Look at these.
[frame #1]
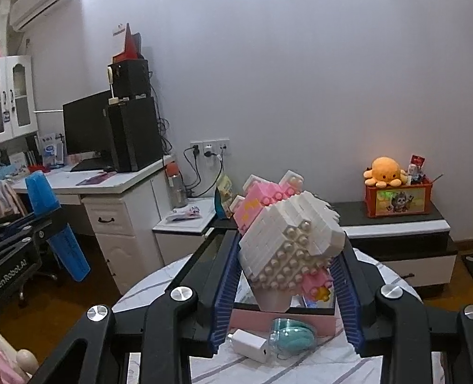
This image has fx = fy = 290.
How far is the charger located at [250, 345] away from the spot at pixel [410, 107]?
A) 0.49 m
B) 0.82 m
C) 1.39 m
C)
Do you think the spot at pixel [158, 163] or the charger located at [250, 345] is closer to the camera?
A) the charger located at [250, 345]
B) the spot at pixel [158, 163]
A)
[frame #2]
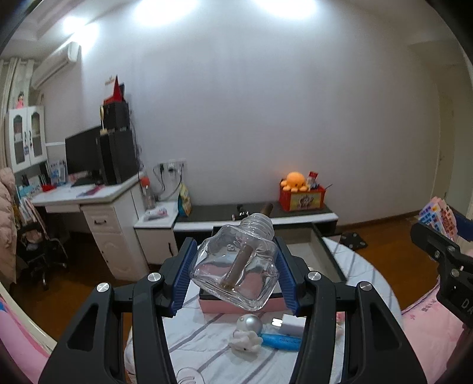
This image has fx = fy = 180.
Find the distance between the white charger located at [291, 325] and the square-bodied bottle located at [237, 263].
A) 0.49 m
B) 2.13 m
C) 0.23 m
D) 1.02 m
C)
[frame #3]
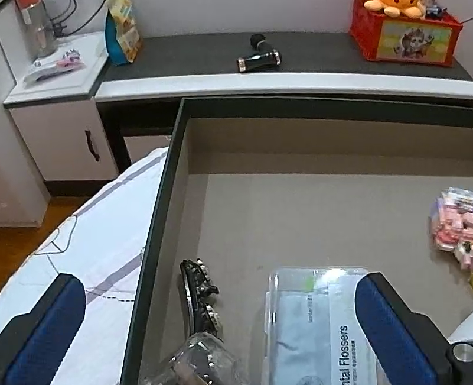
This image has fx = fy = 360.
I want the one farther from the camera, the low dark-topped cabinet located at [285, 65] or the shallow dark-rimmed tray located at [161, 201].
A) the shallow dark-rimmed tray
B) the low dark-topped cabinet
B)
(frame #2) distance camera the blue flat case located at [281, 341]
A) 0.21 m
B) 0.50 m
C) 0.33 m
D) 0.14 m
A)
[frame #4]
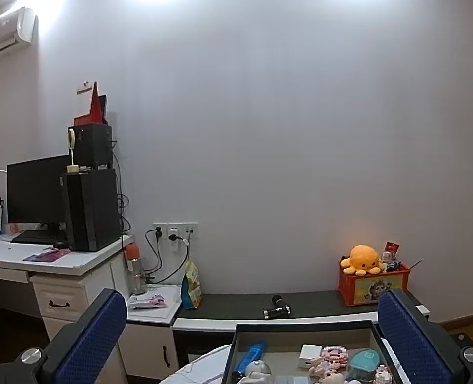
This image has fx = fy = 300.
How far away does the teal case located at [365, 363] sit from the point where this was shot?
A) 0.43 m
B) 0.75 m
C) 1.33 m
A)
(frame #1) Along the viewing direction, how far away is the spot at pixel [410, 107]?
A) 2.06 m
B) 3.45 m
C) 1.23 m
C)
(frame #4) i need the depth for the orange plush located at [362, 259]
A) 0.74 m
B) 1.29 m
B)
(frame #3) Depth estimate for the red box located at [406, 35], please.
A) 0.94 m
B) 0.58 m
A)
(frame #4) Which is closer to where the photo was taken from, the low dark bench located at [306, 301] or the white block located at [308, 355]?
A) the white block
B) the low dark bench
A)
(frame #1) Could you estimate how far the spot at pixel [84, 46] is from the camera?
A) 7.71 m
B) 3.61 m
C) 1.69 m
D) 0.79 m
C)
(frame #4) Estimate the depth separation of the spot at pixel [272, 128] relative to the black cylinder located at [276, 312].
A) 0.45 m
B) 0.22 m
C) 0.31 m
B)
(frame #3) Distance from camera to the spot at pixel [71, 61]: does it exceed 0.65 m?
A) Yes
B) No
A)
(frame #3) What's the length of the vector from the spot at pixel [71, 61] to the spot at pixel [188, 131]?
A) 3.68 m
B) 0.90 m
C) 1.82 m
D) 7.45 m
B)
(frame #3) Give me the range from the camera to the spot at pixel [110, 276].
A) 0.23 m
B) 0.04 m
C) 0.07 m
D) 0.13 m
A)
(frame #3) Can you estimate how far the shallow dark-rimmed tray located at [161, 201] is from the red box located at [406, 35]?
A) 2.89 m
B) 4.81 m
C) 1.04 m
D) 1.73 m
C)
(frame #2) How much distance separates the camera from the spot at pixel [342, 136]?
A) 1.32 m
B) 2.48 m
A)
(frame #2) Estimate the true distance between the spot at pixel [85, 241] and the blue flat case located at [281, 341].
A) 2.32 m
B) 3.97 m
A)
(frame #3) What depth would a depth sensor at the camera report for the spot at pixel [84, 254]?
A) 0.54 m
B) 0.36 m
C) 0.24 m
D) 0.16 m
C)
